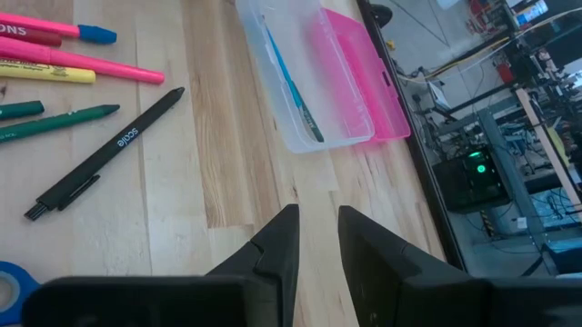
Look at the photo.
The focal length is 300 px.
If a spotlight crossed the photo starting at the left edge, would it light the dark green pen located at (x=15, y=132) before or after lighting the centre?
before
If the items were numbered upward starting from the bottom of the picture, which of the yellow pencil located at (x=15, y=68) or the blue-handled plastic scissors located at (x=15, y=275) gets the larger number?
the yellow pencil
